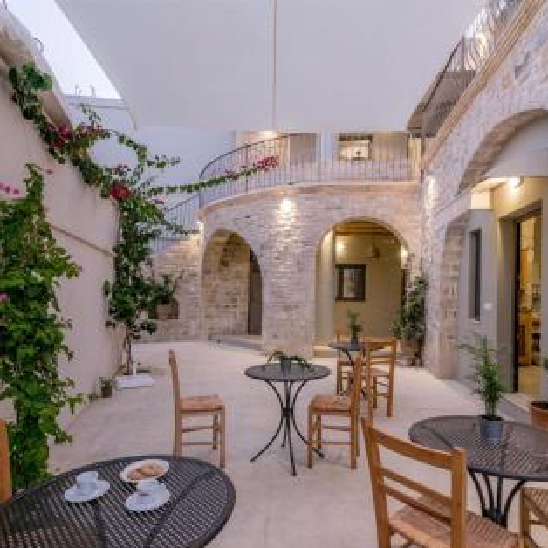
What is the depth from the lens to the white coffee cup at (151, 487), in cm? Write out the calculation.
Opposite edges: (136, 490), (163, 484)
Real size across the line of sight: about 10.1 cm
Apparent size = sqrt((163 - 136)^2 + (490 - 484)^2) = 28 px
Focal length: about 420 px
Depth = focal length * real size / apparent size = 420 * 10.1 / 28 = 151.5 cm
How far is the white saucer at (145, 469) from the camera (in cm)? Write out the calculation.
Opposite edges: (119, 476), (170, 465)
Real size across the line of sight: about 21.3 cm
Apparent size = sqrt((170 - 119)^2 + (476 - 465)^2) = 52 px
Depth = focal length * real size / apparent size = 420 * 21.3 / 52 = 172.0 cm
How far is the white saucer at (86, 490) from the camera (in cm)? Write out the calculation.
Opposite edges: (63, 495), (109, 488)
Real size across the line of sight: about 16.8 cm
Apparent size = sqrt((109 - 63)^2 + (495 - 488)^2) = 47 px
Depth = focal length * real size / apparent size = 420 * 16.8 / 47 = 150.1 cm
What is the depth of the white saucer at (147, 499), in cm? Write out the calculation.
Opposite edges: (124, 504), (170, 496)
Real size across the line of sight: about 16.1 cm
Apparent size = sqrt((170 - 124)^2 + (504 - 496)^2) = 47 px
Depth = focal length * real size / apparent size = 420 * 16.1 / 47 = 143.9 cm
